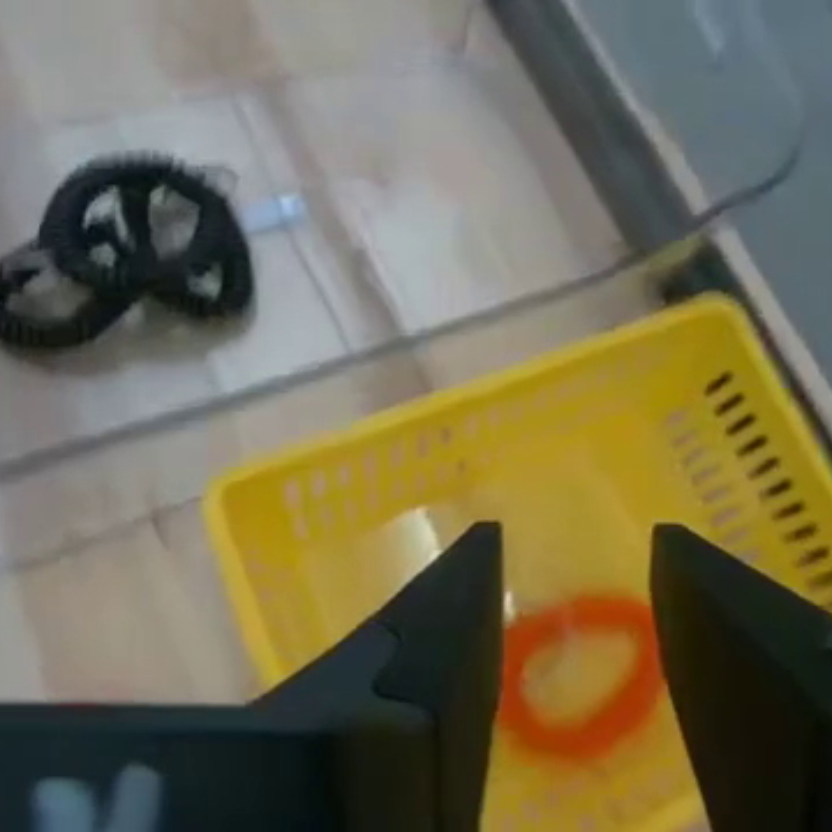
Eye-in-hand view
[request] For avoiding the yellow tray near <780, 532>, which lateral direction is correct for the gripper?
[reply] left
[request] Keeping the red-orange spring keychain near <572, 662> where it is, which way must the yellow tray near <780, 532> be moved to reach it, right or left?
[reply] left
[request] If the robot picked up the yellow tray near <780, 532>, which way would it have to carry it in the image to reach the red-orange spring keychain near <572, 662>, down or up?
[reply] down
